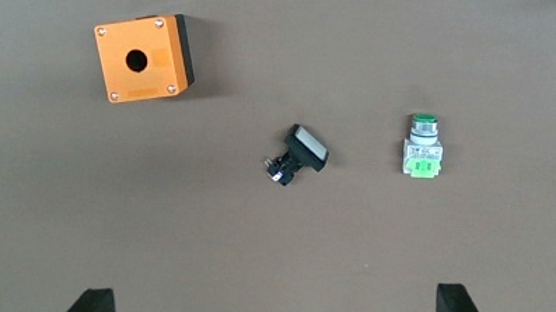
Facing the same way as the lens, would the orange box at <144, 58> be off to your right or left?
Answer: left
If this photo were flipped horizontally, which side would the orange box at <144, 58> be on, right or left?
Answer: right
